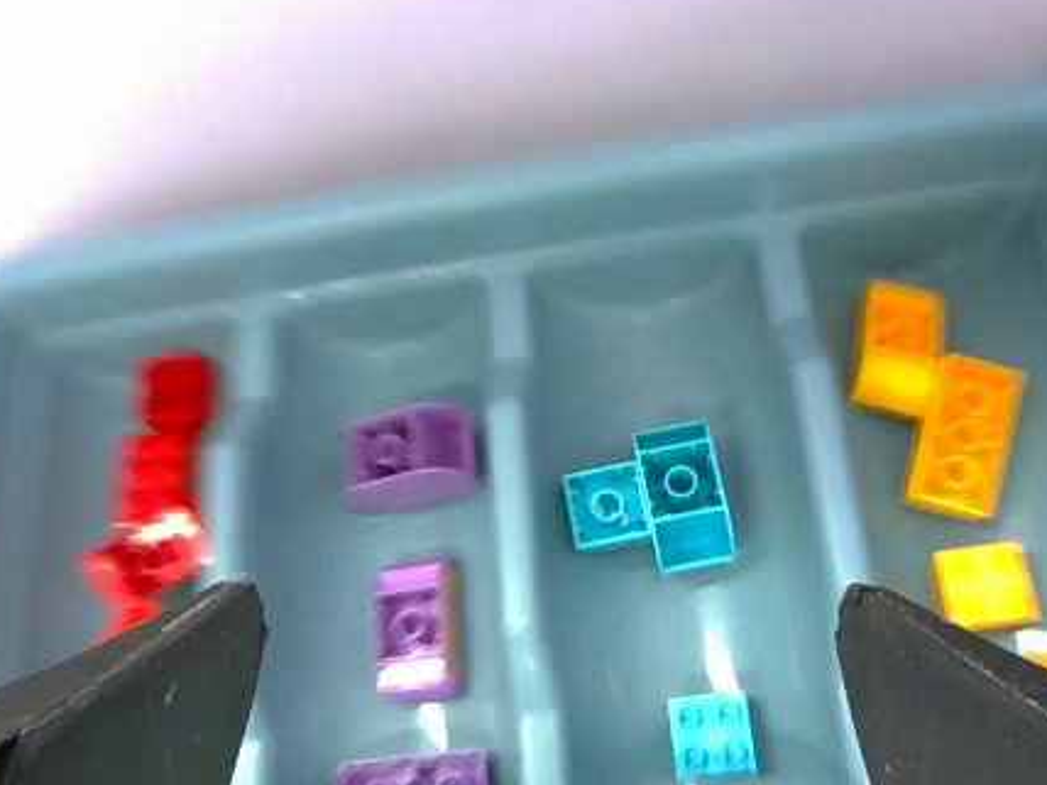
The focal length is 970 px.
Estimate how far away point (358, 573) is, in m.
0.44
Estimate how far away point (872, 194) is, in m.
0.41
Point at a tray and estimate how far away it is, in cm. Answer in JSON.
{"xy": [593, 302], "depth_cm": 45.5}
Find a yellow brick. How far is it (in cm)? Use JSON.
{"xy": [984, 578], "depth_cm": 38.1}
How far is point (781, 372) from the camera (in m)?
0.40
